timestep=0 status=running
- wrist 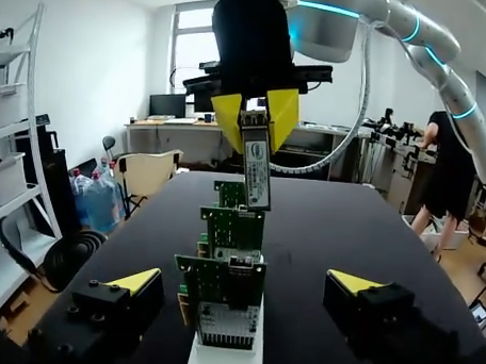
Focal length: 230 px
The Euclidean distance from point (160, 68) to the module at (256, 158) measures 363.3 cm.
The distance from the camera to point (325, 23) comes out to 24.7 cm.
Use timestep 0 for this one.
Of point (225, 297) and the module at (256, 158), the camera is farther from point (225, 297).
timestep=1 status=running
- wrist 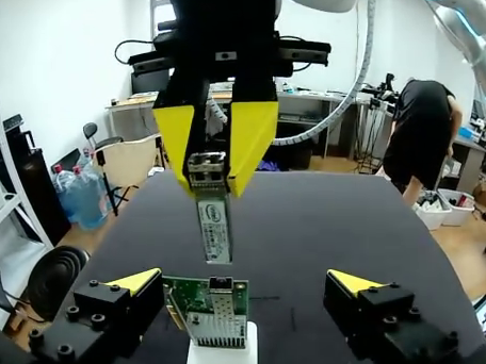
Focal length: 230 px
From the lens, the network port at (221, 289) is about 13.4 cm away.
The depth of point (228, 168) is 10.3 cm.
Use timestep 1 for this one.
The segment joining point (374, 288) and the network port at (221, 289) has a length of 9.4 cm.
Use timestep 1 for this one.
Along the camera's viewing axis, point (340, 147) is 276.6 cm out.
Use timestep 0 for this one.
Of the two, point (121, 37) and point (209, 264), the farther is point (121, 37).
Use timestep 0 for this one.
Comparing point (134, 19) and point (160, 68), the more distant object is point (160, 68).
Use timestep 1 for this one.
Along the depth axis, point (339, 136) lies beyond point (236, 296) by 257.0 cm.
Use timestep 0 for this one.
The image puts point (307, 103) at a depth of 281.0 cm.
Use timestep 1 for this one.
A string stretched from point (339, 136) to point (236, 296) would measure 294.6 cm.
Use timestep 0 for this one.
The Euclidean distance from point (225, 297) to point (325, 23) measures 35.6 cm.
